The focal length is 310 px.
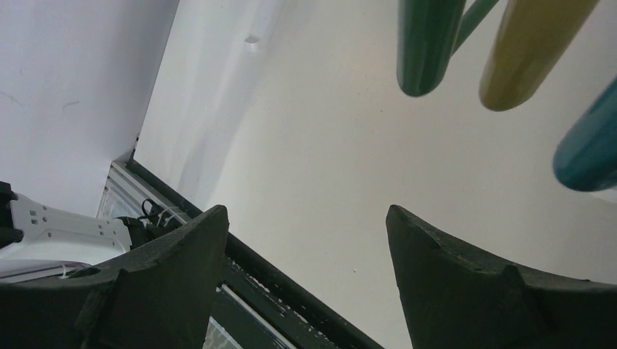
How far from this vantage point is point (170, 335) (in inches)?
3.41

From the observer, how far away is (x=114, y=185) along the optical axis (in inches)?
29.93

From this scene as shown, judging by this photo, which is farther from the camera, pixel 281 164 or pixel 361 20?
pixel 281 164

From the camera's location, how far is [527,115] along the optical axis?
341 mm

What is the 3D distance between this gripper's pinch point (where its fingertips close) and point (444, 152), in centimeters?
29.0

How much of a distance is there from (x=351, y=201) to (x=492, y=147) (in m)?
0.186

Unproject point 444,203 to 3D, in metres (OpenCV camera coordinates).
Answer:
(0.162, 0.036, 0.382)

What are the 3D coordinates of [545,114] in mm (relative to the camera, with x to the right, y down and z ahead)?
(251, -65, 333)

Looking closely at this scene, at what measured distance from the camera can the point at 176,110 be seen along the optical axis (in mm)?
656

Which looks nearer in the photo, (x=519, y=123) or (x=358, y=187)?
(x=519, y=123)

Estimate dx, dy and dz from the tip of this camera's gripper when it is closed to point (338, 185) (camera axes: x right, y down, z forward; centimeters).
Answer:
(4.1, -0.2, 30.7)

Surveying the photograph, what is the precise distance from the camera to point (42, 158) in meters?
0.660

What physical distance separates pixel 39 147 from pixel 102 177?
15.2cm

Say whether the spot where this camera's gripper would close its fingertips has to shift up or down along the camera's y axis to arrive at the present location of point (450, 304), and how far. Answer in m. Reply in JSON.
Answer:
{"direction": "down", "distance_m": 0.018}

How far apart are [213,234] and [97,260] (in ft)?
1.465

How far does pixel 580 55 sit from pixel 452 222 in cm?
21.7

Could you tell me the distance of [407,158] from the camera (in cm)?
40.6

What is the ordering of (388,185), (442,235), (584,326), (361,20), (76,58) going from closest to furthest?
(584,326)
(442,235)
(388,185)
(361,20)
(76,58)

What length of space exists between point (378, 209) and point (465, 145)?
0.134 m

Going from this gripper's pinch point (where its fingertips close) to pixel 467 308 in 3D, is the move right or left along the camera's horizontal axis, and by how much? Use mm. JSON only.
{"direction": "right", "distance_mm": 39}

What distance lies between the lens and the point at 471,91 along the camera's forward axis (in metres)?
0.371

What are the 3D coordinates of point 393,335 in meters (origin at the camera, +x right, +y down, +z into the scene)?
(0.108, 0.209, 0.405)

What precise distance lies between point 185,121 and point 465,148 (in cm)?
52.2

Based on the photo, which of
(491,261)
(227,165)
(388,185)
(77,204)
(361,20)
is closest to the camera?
(491,261)

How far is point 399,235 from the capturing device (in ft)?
0.417

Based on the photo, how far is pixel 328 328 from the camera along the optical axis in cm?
45.6

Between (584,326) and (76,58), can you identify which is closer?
(584,326)
